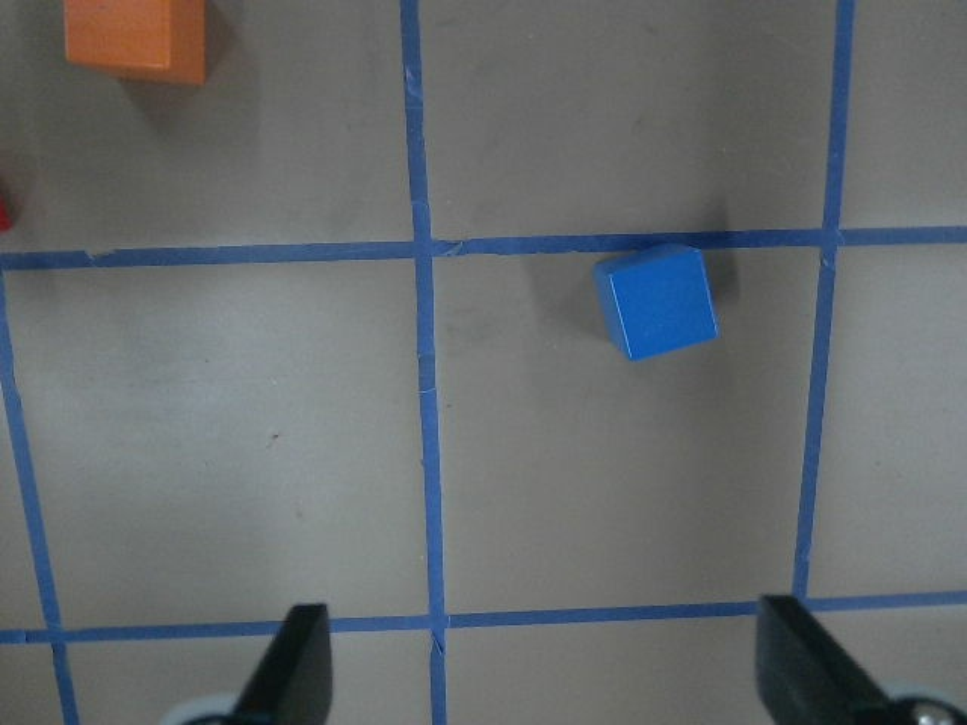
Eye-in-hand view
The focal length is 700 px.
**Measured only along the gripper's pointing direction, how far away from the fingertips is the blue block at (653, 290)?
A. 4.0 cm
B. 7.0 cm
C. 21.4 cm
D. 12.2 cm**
C

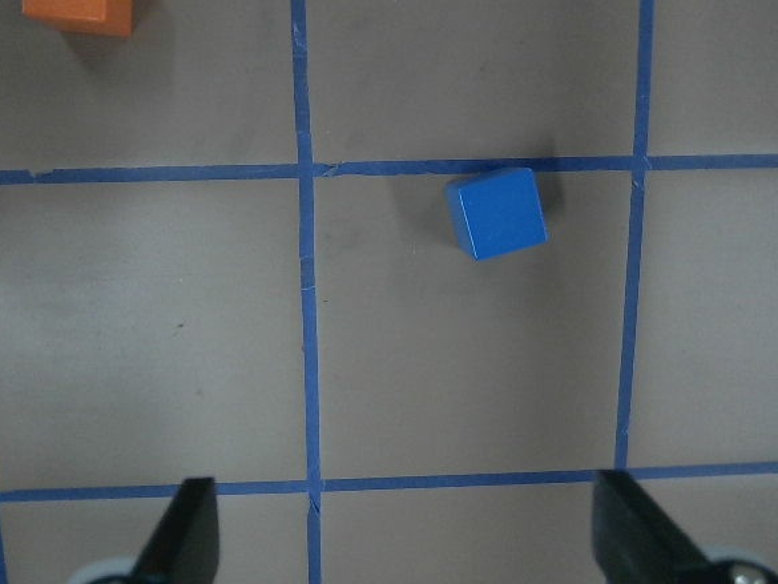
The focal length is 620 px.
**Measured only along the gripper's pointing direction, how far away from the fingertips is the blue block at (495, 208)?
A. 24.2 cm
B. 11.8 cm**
A

